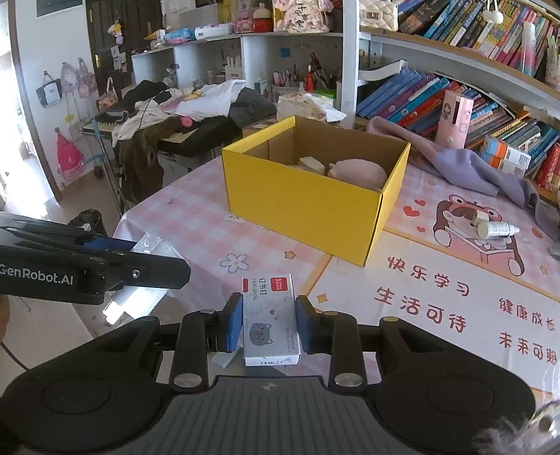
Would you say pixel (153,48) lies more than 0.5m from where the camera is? yes
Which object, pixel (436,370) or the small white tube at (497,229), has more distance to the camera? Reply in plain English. In terms of distance to the camera, between pixel (436,370) and the small white tube at (497,229) the larger belongs to the small white tube at (497,229).
